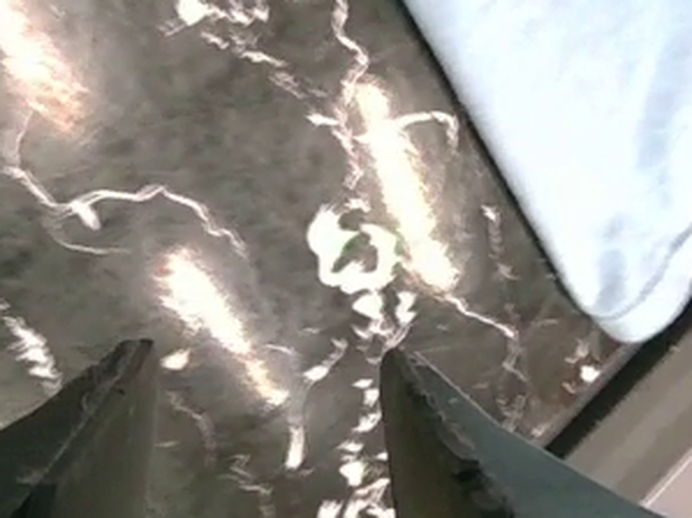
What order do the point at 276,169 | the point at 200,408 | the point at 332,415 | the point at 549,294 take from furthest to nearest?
the point at 549,294 → the point at 332,415 → the point at 200,408 → the point at 276,169

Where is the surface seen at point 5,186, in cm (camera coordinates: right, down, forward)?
(-7.3, -1.6, 18.8)

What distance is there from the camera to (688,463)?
0.57 metres

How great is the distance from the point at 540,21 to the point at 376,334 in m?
0.11

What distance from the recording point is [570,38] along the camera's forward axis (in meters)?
0.29

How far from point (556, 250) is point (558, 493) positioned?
10.13 inches

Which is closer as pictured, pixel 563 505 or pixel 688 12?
pixel 563 505

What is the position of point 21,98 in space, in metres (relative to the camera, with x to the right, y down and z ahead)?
(-0.067, -0.033, 0.181)

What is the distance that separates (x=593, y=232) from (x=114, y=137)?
0.681 ft

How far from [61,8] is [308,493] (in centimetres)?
20.1

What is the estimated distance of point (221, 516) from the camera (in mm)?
293

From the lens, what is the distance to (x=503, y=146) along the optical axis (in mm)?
284

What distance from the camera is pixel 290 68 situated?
0.22m

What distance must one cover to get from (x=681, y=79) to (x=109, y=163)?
0.22 m

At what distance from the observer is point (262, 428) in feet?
0.93

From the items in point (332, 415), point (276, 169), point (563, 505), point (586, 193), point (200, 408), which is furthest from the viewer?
point (586, 193)

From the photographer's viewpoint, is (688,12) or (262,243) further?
(688,12)

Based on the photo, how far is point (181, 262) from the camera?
0.754 feet

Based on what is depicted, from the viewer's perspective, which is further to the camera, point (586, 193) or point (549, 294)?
point (549, 294)

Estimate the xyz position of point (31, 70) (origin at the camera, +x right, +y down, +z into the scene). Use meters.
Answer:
(-0.064, -0.038, 0.179)

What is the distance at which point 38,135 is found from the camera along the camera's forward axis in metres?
0.19

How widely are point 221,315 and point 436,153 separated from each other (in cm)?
8.3

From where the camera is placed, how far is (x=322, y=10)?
22.1cm
